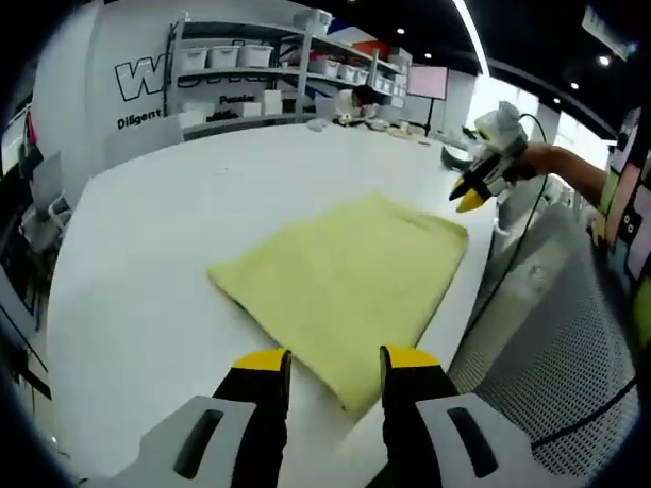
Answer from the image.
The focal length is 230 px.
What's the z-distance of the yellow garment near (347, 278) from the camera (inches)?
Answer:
10.2 inches
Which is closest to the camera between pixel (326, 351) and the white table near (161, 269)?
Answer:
pixel (326, 351)
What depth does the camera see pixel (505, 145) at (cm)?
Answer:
23.3 centimeters
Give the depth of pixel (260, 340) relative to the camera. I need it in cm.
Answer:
18.7 centimeters
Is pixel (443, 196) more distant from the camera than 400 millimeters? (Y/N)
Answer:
Y
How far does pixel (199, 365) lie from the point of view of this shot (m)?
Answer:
0.155 meters
